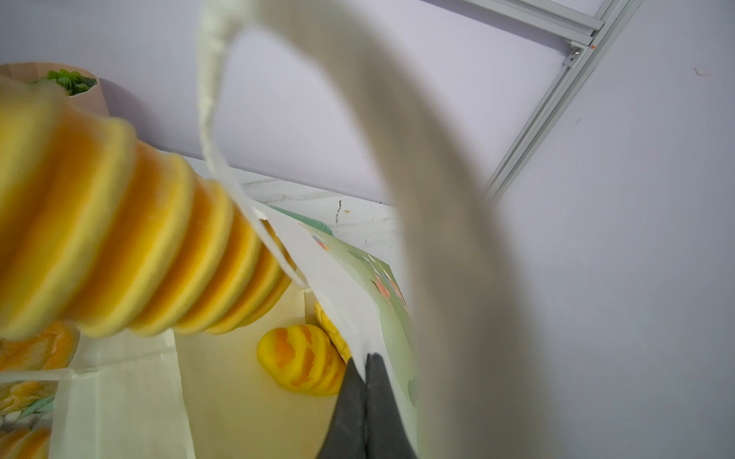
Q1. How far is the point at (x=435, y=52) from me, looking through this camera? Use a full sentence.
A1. Measured from the camera, the point at (x=435, y=52) is 43.6 cm away.

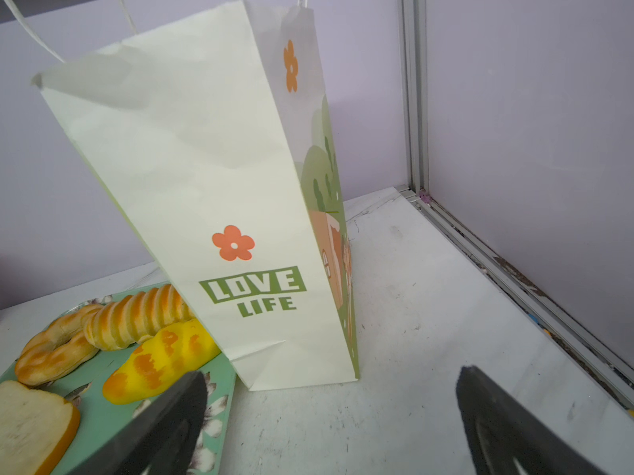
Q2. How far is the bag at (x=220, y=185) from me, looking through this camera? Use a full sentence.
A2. Measured from the camera, the bag at (x=220, y=185) is 15.1 cm away.

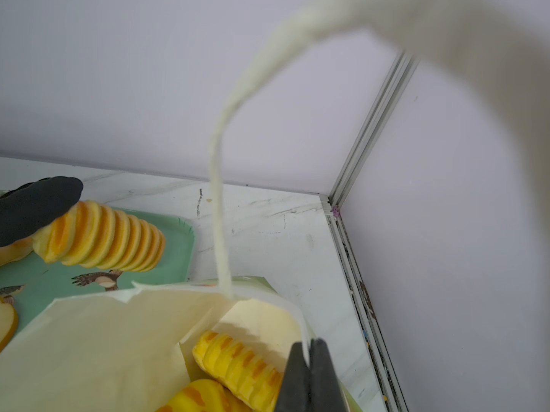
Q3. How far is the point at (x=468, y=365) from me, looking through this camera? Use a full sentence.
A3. Measured from the camera, the point at (x=468, y=365) is 31.1 cm away.

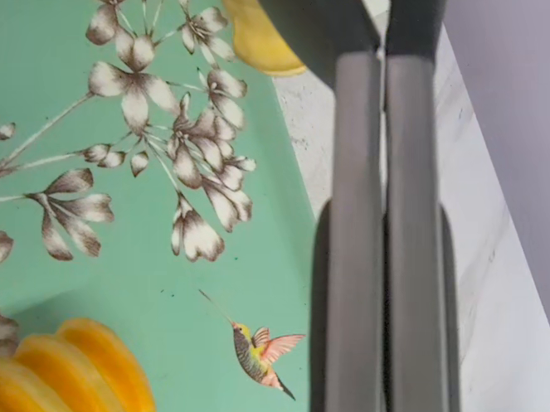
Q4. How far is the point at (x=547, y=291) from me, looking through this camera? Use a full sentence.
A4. Measured from the camera, the point at (x=547, y=291) is 65.0 cm away.

